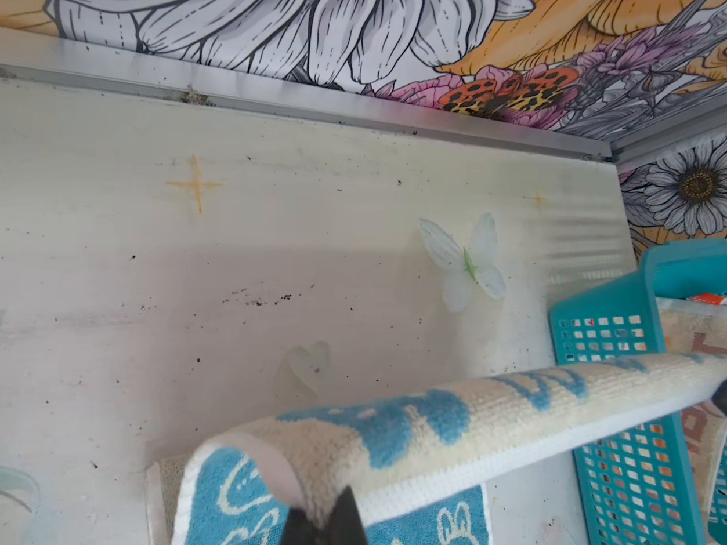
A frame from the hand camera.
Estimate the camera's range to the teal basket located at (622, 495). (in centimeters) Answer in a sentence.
From the lens, the teal basket located at (622, 495) is about 37.5 cm away.
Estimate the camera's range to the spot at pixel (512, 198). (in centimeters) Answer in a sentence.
From the lens, the spot at pixel (512, 198) is about 43.9 cm away.
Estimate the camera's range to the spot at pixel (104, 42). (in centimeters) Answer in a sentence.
From the lens, the spot at pixel (104, 42) is about 24.4 cm away.
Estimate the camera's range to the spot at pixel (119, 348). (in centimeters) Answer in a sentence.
From the lens, the spot at pixel (119, 348) is about 20.4 cm away.
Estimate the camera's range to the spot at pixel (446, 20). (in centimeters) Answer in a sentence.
From the lens, the spot at pixel (446, 20) is about 30.0 cm away.
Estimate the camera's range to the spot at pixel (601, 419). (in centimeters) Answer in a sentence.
From the lens, the spot at pixel (601, 419) is about 15.7 cm away.
